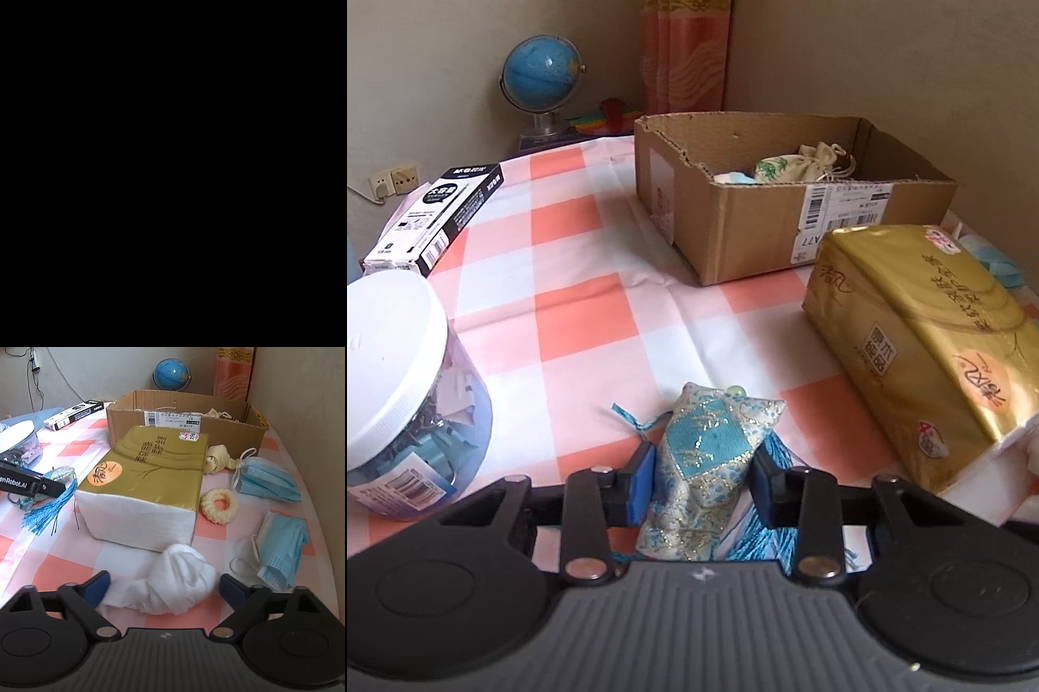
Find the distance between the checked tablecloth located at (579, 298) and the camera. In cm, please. About 23.9 cm
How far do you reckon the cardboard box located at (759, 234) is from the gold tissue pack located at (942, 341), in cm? About 12.2 cm
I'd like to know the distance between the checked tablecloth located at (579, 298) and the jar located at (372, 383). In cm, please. About 14.3 cm
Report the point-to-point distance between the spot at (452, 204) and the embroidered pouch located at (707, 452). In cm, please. About 30.7 cm
